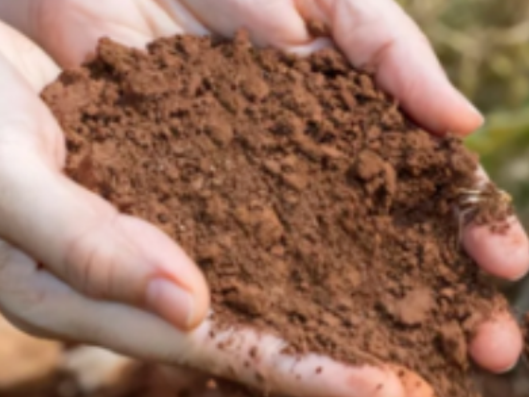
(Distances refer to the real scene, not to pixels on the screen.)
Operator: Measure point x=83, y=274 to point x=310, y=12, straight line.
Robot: ~12.6 cm
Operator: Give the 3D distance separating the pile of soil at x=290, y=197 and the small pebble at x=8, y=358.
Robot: ~15.1 cm
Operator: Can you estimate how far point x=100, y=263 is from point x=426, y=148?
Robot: ~10.6 cm
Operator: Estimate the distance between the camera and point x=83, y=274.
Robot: ~32.4 cm
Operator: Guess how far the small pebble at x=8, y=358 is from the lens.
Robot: ~46.1 cm
